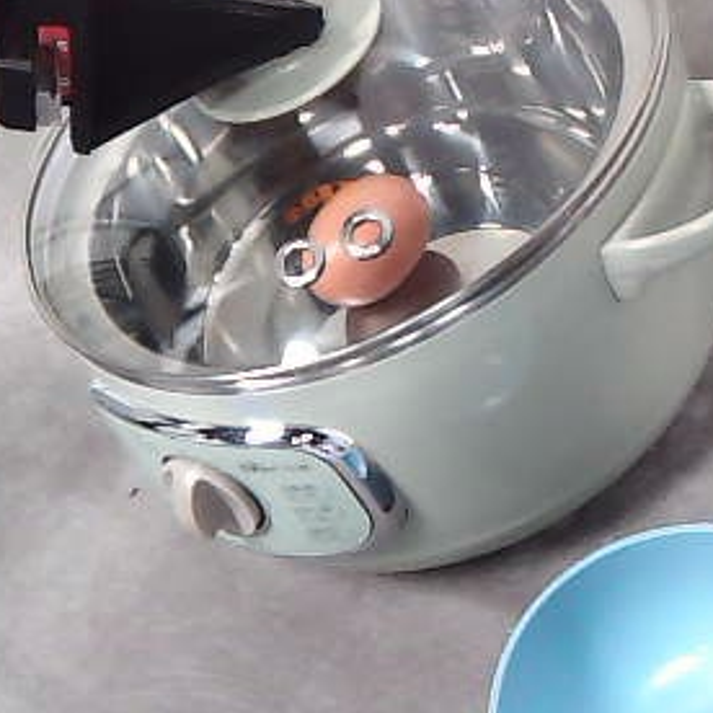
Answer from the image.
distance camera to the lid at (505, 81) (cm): 45.4
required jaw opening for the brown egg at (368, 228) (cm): 4.2
